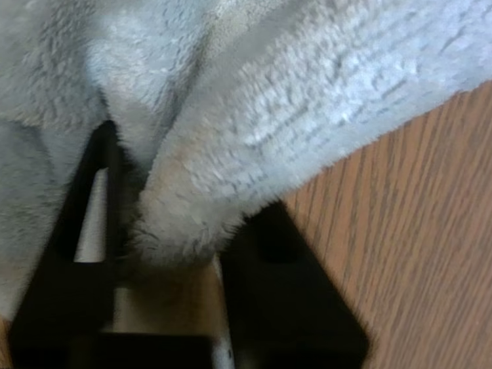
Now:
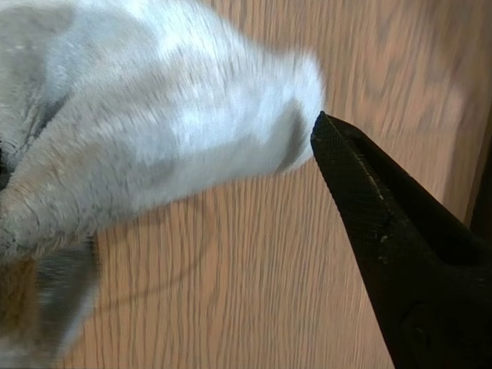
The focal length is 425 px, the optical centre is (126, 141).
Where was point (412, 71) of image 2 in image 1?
out of view
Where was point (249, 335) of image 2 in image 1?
out of view
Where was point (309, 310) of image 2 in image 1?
[450, 357]
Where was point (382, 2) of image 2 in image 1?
out of view
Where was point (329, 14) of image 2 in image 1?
out of view
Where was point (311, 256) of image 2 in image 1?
[473, 290]
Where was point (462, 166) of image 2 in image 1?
out of view
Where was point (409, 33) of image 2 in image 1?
out of view
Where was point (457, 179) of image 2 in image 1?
out of view
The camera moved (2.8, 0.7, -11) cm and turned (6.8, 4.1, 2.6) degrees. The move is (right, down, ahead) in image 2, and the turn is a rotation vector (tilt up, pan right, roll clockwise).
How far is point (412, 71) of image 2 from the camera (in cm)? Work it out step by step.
In image 1: out of view, so can't triangulate
Depth by eye ~ 30.6 cm
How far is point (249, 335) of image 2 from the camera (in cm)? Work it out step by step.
In image 1: out of view, so can't triangulate
Depth by eye ~ 34.9 cm
